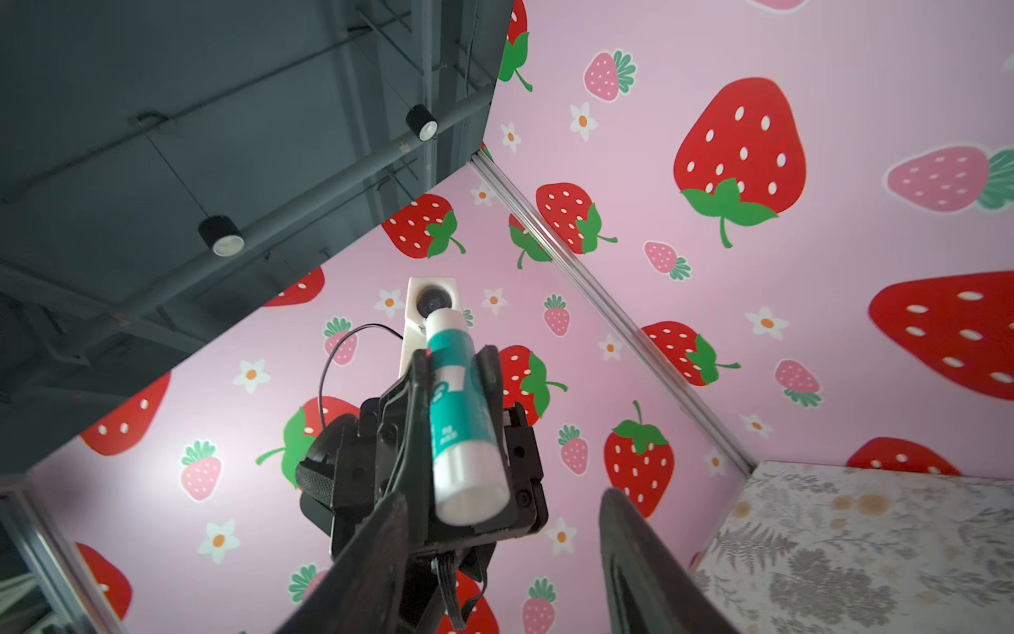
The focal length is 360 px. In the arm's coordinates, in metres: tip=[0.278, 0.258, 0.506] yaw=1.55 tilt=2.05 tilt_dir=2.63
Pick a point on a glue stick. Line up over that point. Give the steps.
Glue stick: pixel (470, 478)
Going straight down, the gripper lands at: (503, 513)
Gap right in the picture ≈ -0.001 m
Gap up in the picture ≈ 0.002 m
Picture right, in the arm's axes = (cos(yaw), sin(yaw)) = (cos(1.55), sin(1.55)) = (0.021, 1.000)
Picture up, in the arm's axes = (-sin(yaw), cos(yaw)) = (-1.000, 0.021)
Move = gap right × picture right + gap up × picture up = -0.001 × (0.021, 1.000) + 0.002 × (-1.000, 0.021) = (-0.002, -0.001) m
Target = tip + move = (0.278, 0.258) + (-0.002, -0.001) = (0.276, 0.257) m
Length of the move = √((-0.002)² + (-0.001)²) = 0.002 m
Lined up before the move (within 0.02 m)? 0.002 < 0.02, so yes
